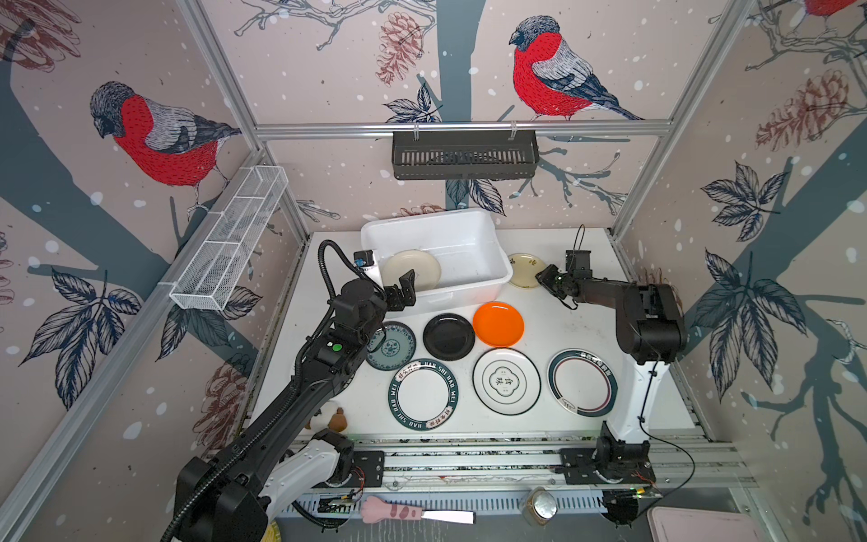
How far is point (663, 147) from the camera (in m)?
0.996
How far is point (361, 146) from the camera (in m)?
1.043
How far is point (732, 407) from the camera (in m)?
0.770
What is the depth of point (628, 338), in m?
0.577
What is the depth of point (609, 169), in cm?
110.1
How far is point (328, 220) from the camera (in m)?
1.249
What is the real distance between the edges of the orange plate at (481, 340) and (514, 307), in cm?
15.0
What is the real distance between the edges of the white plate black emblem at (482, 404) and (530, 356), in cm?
18.6
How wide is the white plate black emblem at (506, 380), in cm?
16.8
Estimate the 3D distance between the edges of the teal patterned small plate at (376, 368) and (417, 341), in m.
0.134
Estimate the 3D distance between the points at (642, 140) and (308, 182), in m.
1.085
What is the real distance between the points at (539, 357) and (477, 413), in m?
0.233
